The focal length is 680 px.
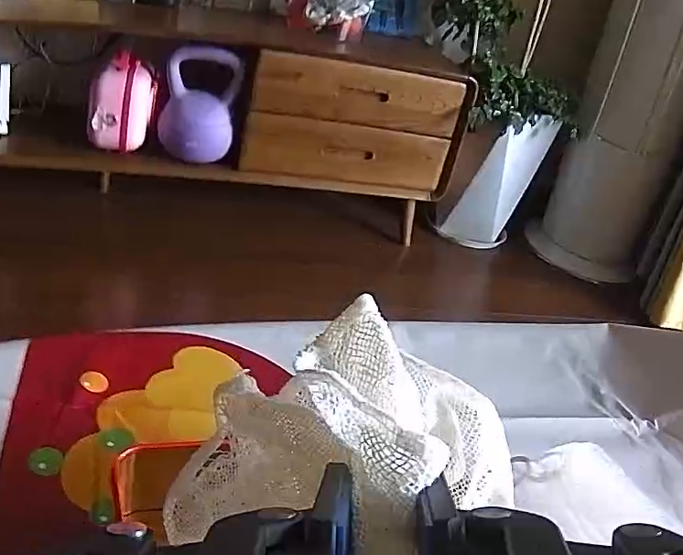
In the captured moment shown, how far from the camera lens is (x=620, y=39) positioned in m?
1.61

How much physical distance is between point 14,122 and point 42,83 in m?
0.14

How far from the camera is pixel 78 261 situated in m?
1.40

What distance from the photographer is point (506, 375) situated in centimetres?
53.4

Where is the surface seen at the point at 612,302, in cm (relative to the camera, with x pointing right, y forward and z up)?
(72.7, 174.8, -6.3)

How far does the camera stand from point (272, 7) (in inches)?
65.28

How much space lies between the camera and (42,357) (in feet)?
1.43

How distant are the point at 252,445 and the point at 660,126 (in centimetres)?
173.3

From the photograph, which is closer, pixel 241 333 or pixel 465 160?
pixel 241 333

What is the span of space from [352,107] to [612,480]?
47.54 inches

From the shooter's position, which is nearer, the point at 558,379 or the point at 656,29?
the point at 558,379

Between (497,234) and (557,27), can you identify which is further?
(497,234)

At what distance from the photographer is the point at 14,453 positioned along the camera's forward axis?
0.36 meters

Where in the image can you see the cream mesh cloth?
[361, 411]

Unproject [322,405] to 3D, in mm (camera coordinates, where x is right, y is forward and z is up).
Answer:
(-4, 146, -27)

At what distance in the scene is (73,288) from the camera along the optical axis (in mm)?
1317

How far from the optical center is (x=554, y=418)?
49.5 cm

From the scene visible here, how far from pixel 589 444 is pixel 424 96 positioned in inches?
47.11
